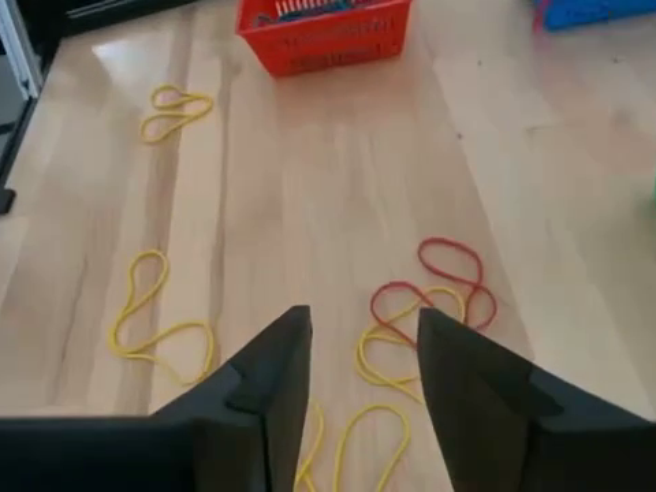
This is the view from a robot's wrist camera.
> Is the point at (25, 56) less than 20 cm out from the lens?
no
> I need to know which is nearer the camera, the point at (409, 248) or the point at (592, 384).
point at (592, 384)
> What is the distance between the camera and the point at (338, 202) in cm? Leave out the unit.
33.0
